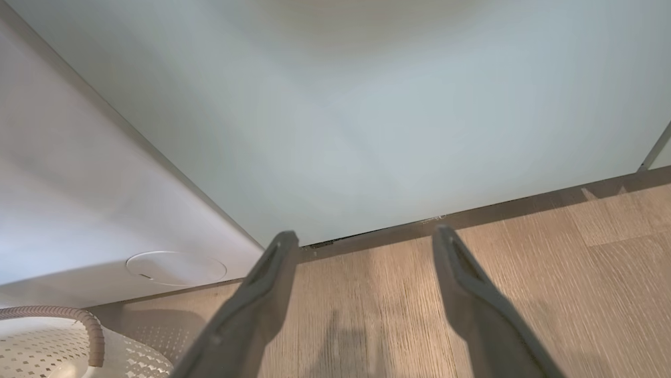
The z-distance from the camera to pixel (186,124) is 23 centimeters.
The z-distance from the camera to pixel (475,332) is 7 centimeters.
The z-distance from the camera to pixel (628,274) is 34 centimeters.
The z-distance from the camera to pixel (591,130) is 26 centimeters.
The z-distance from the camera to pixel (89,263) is 38 centimeters.
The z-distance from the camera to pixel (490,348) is 7 centimeters.
